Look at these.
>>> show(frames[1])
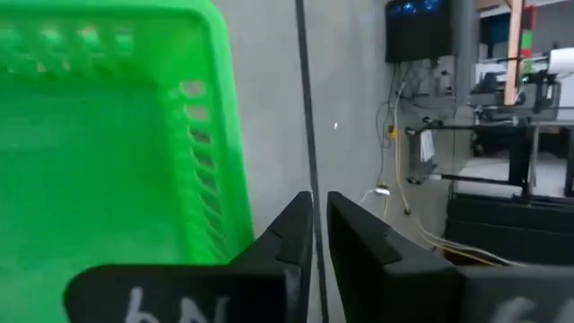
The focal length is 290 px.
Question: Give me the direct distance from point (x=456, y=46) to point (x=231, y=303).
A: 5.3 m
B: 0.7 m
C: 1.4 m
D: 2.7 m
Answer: D

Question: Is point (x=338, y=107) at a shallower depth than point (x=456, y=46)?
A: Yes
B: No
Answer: A

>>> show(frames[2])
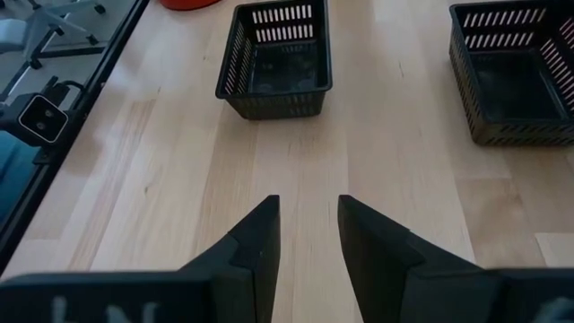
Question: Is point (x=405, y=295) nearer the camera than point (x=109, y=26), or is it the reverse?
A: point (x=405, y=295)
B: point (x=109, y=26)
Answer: A

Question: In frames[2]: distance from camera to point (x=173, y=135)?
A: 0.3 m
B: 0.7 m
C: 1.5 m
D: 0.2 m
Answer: A

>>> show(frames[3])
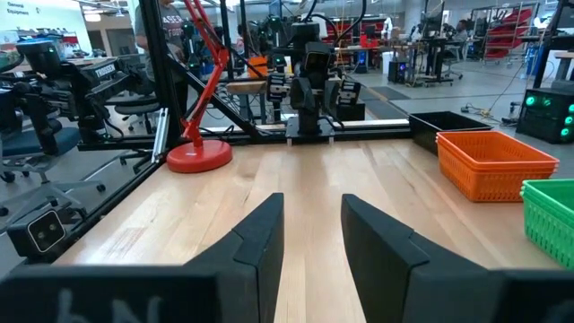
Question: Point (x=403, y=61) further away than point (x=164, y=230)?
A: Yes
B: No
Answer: A

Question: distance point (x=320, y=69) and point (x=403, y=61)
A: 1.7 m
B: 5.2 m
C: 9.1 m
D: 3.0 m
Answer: B

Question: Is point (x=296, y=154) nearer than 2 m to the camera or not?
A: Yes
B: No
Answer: A

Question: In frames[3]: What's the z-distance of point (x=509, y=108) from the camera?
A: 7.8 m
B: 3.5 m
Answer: B

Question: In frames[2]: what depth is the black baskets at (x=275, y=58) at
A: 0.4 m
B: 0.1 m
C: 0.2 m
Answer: A

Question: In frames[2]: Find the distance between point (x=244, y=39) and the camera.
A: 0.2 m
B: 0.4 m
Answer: B

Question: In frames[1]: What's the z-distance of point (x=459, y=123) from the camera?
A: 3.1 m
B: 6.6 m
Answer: A

